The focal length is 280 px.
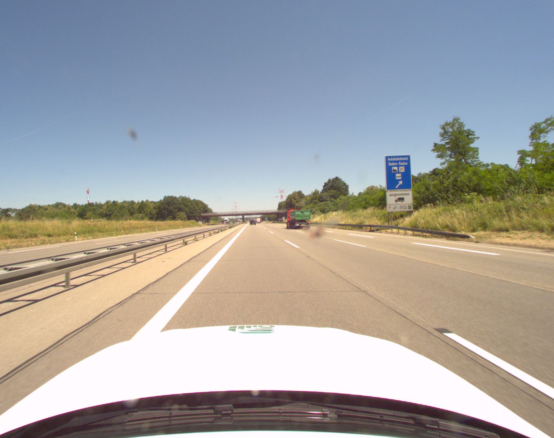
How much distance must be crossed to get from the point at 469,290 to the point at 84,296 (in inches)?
315

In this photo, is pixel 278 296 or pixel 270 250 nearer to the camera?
pixel 278 296

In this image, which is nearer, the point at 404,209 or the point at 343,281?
the point at 343,281

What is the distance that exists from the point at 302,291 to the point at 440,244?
13927 millimetres

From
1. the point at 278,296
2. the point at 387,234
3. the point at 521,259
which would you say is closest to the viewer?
the point at 278,296

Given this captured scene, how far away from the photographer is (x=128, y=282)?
6798 mm

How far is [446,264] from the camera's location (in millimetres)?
9823

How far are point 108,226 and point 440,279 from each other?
55.7m

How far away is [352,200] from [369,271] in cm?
7314

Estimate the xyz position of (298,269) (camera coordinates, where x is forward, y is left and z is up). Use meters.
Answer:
(8.69, -0.58, -1.51)

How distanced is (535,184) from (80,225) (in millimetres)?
55221

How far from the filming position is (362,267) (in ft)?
30.4

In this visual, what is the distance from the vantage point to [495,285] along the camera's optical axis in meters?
6.82

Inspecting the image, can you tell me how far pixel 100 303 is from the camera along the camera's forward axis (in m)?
4.94

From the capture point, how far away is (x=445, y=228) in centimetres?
2541

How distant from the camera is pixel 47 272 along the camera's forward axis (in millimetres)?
5184

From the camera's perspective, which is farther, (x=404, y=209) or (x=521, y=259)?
(x=404, y=209)

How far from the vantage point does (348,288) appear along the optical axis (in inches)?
253

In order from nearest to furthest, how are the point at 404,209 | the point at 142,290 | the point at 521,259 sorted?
1. the point at 142,290
2. the point at 521,259
3. the point at 404,209

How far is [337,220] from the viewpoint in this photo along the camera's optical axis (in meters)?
56.3

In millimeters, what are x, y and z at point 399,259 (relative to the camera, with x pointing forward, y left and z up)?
(11096, -4428, -1468)

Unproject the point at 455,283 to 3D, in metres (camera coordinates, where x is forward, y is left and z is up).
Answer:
(7.05, -4.06, -1.46)

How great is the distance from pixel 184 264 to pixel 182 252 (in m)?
4.17
